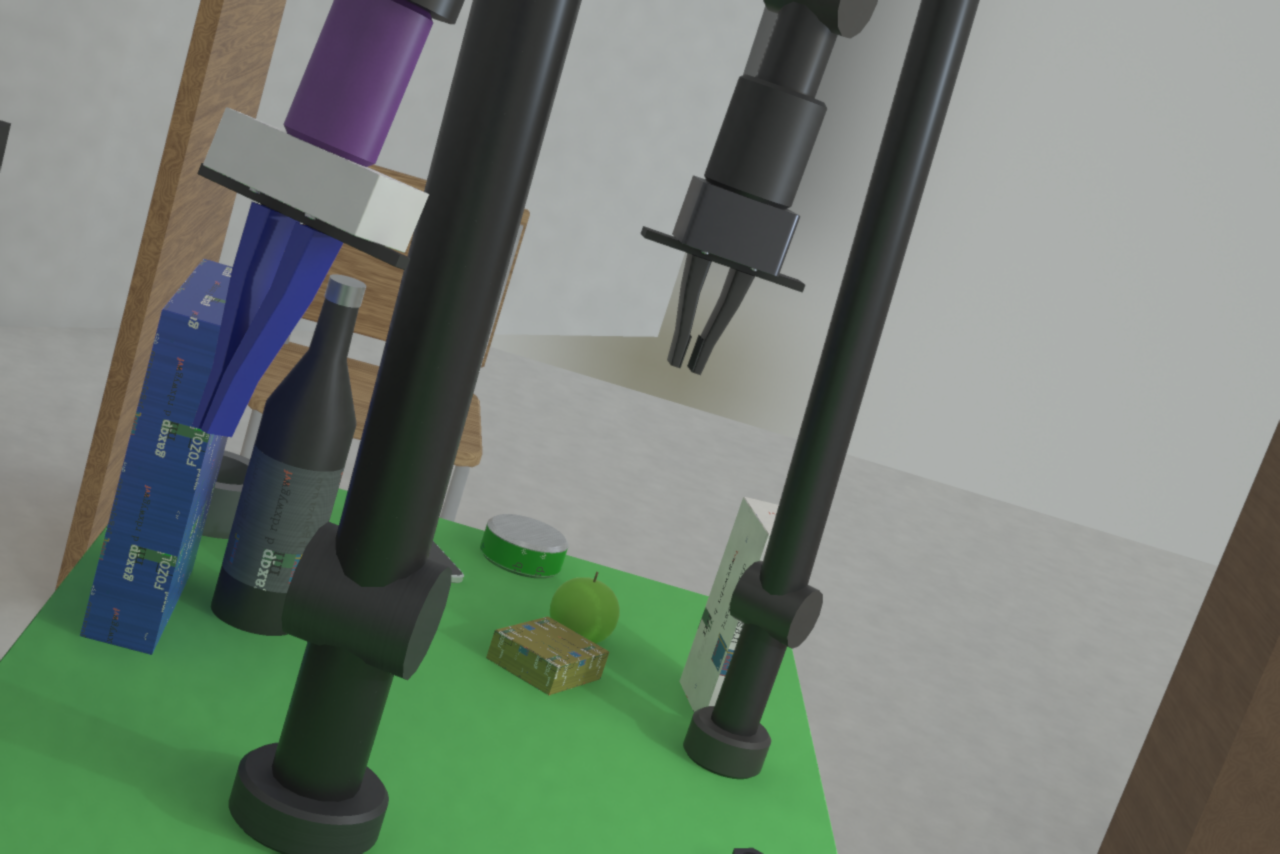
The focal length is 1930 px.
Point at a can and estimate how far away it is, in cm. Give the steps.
Location: (524, 546)
Endpoints: (484, 533), (563, 559)
Size in the image = sqrt((563 - 484)**2 + (559 - 533)**2) = 83 px
Physical size ~ 8.2 cm
Depth = focal length * physical size / size in the image = 1930 * 8.2 / 83 = 190.7 cm
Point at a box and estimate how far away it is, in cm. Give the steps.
Location: (547, 655)
Endpoints: (501, 629), (592, 681)
Size in the image = sqrt((592 - 501)**2 + (681 - 629)**2) = 105 px
Physical size ~ 9.4 cm
Depth = focal length * physical size / size in the image = 1930 * 9.4 / 105 = 172.8 cm
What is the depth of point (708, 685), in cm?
169.9
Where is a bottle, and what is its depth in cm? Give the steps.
Location: (292, 471)
Endpoints: (249, 632), (349, 277)
Size in the image = sqrt((349 - 249)**2 + (632 - 277)**2) = 369 px
Physical size ~ 30.8 cm
Depth = focal length * physical size / size in the image = 1930 * 30.8 / 369 = 161.1 cm
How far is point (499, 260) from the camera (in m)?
1.182
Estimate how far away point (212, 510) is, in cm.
175.0
